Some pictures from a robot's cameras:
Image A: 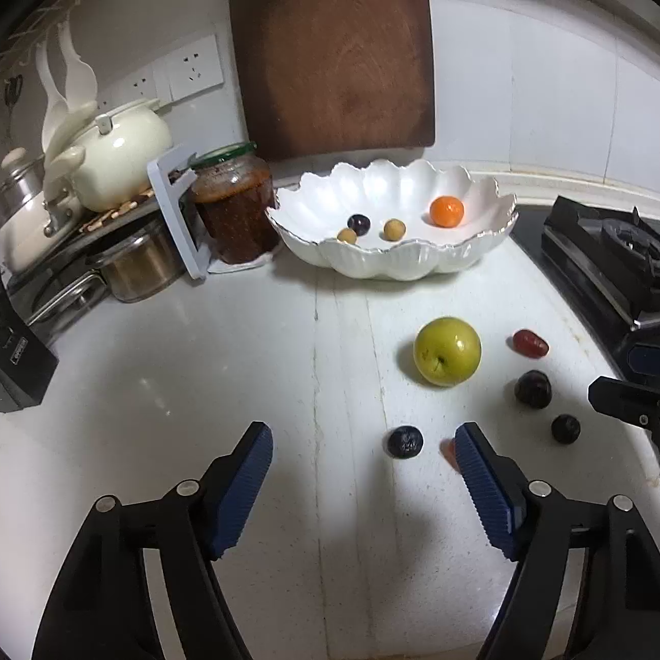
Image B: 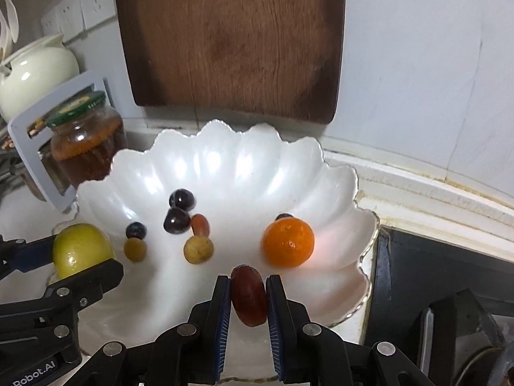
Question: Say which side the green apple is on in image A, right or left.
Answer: Right

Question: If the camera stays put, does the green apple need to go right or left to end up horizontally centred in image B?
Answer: Right

